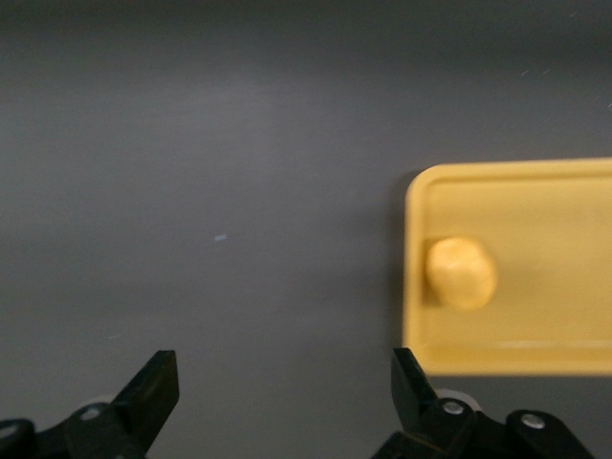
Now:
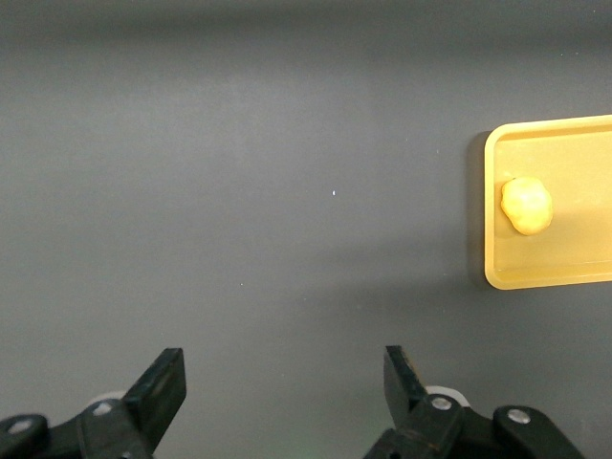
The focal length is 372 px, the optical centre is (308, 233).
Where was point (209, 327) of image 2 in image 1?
[79, 381]
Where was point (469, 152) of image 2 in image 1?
[394, 196]
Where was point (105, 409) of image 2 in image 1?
on the gripper
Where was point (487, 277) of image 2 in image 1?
hidden
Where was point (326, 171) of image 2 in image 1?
[210, 210]
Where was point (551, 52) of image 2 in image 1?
[508, 68]
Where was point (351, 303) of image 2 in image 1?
[243, 369]
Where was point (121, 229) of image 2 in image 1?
out of view
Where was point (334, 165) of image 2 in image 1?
[219, 203]
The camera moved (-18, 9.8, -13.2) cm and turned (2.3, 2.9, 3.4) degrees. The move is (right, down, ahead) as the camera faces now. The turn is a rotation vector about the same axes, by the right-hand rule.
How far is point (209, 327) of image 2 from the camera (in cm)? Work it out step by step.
Match in image 1: (79, 381)
Lens distortion: small
Corrected for the turn = (79, 381) rotated by (-2.3, -2.9, -3.4) degrees = (58, 419)
Parallax in x = 58 - 209 = -151 px
Pixels from centre = 58 - 308 = -250 px
Depth = (focal length * move right - pixels from centre * move ahead) / parallax = (372 * (-18) - (-250) * (-13.2)) / (-151) = (-6696 - 3300) / (-151) = -9996 / (-151) = 66.2 cm
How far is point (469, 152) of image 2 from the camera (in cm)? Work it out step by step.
Match in image 1: (394, 196)
Lens distortion: small
Corrected for the turn = (394, 196) rotated by (-2.3, -2.9, -3.4) degrees = (372, 207)
Parallax in x = 372 - 469 = -97 px
Pixels from centre = 372 - 308 = 64 px
Depth = (focal length * move right - pixels from centre * move ahead) / parallax = (372 * (-18) - 64 * (-13.2)) / (-97) = (-6696 - (-844.8)) / (-97) = -5851.2 / (-97) = 60.3 cm
